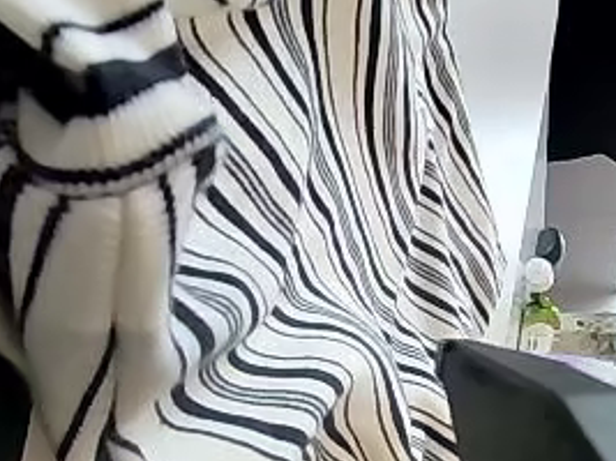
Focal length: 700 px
Operator: The surface at (552,411) — depth? Answer in inches. Round it. Digits only.
Robot: 3
Operator: I want the one farther from the camera, the surface at (107,328) or the surface at (289,77).
Robot: surface at (289,77)
Operator: Am I right that the surface at (280,104) is closer to the camera than the surface at (19,111), or not?
Robot: no
